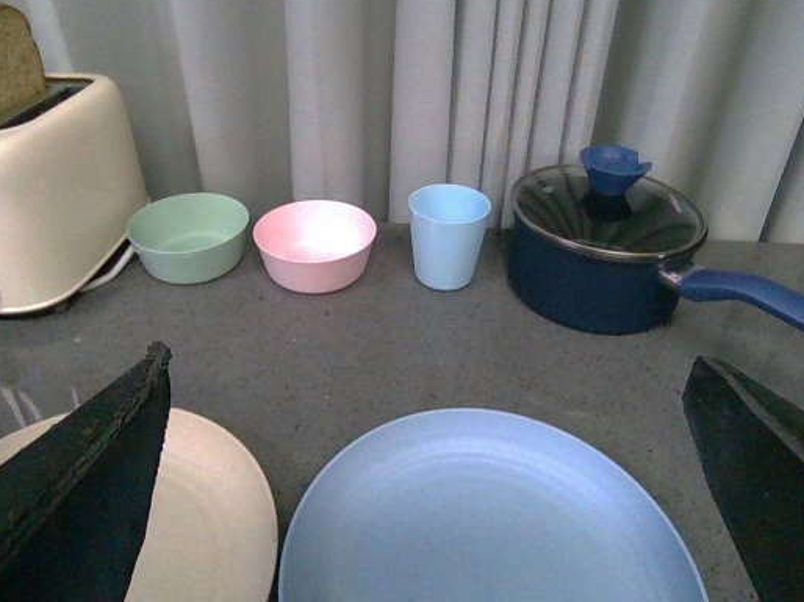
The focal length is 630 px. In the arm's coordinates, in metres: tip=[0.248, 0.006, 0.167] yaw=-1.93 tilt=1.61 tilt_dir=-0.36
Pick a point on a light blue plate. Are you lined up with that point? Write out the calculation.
Light blue plate: at (452, 504)
Spot straight below the gripper: below the picture
Gap right in the picture ≈ 0.035 m
Gap up in the picture ≈ 0.185 m
Picture right, in the arm's axes = (cos(yaw), sin(yaw)) = (cos(-1.93), sin(-1.93)) = (-0.352, -0.936)
Picture up, in the arm's axes = (-sin(yaw), cos(yaw)) = (0.936, -0.352)
Move = gap right × picture right + gap up × picture up = 0.035 × (-0.352, -0.936) + 0.185 × (0.936, -0.352) = (0.161, -0.098) m
Target = tip + move = (0.248, 0.006) + (0.161, -0.098) = (0.409, -0.092) m
Distance to move = √(0.161² + (-0.098)²) = 0.188 m
Lined up (within 0.02 m)? 0.188 ≥ 0.02, so no
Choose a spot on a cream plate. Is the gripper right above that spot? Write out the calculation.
Cream plate: at (208, 551)
Spot straight below the gripper: below the picture
Gap right in the picture ≈ -0.109 m
Gap up in the picture ≈ 0.153 m
Picture right, in the arm's axes = (cos(yaw), sin(yaw)) = (cos(-1.93), sin(-1.93)) = (-0.352, -0.936)
Picture up, in the arm's axes = (-sin(yaw), cos(yaw)) = (0.936, -0.352)
Move = gap right × picture right + gap up × picture up = -0.109 × (-0.352, -0.936) + 0.153 × (0.936, -0.352) = (0.182, 0.048) m
Target = tip + move = (0.248, 0.006) + (0.182, 0.048) = (0.430, 0.054) m
Distance to move = √(0.182² + 0.048²) = 0.188 m
Lined up (within 0.02 m)? 0.188 ≥ 0.02, so no
